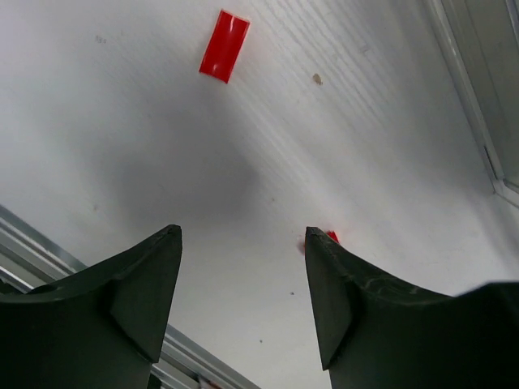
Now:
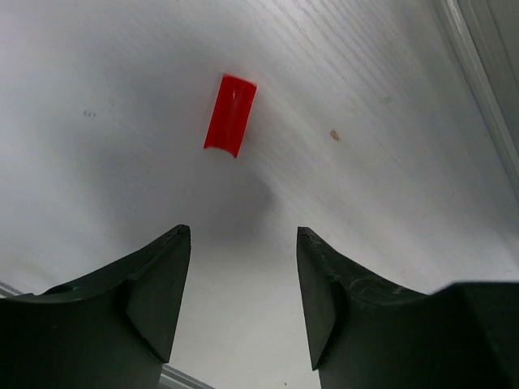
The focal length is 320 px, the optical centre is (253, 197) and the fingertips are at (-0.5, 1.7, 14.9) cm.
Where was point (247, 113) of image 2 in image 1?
[239, 46]
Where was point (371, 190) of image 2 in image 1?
[349, 136]
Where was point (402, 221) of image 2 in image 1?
[376, 171]
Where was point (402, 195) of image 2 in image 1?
[377, 144]
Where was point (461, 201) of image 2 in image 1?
[430, 155]
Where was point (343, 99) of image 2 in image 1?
[326, 44]
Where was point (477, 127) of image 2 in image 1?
[444, 82]
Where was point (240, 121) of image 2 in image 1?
[232, 52]
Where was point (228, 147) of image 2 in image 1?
[220, 75]
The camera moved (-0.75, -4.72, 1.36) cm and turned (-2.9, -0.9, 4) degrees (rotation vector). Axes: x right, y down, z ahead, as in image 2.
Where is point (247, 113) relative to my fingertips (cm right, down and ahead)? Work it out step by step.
In image 1: (239, 46)
Lens distortion: small
With the camera's turn undone = (239, 46) rotated by (2.9, 0.9, -4) degrees = (232, 27)
Parallax in y = 27 − 113 = -86 px
Pixels from centre = 27 − 197 = -170 px
Depth = (focal length × move down − pixels from centre × move ahead) / parallax = (320 × (-4.72) − (-170) × 1.36) / (-86) = (-1510.4 − (-231.2)) / (-86) = -1279.2 / (-86) = 14.9 cm
Right of the camera = (x − centre x) × depth / focal length = (247 − 253) × 14.9 / 320 = -0.3 cm
Down from the camera = (y − centre y) × depth / focal length = (113 − 197) × 14.9 / 320 = -3.9 cm
From the fingertips = (right, down, depth) − fingertips = (-0.3, -3.9, 14.9) − (-0.5, 1.7, 14.9) = (0.2, -5.6, 0.0) cm
Between the fingers? no
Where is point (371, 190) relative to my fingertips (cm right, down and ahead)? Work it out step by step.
In image 1: (349, 136)
Lens distortion: small
With the camera's turn undone = (349, 136) rotated by (2.9, 0.9, -4) degrees = (351, 112)
Parallax in y = 112 − 190 = -78 px
Pixels from centre = 112 − 197 = -85 px
Depth = (focal length × move down − pixels from centre × move ahead) / parallax = (320 × (-4.72) − (-85) × 1.36) / (-78) = (-1510.4 − (-115.6)) / (-78) = -1394.8 / (-78) = 17.9 cm
Right of the camera = (x − centre x) × depth / focal length = (371 − 253) × 17.9 / 320 = 6.6 cm
Down from the camera = (y − centre y) × depth / focal length = (190 − 197) × 17.9 / 320 = -0.4 cm
From the fingertips = (right, down, depth) − fingertips = (6.6, -0.4, 17.9) − (-0.5, 1.7, 14.9) = (7.1, -2.1, 3.0) cm
Between the fingers? no
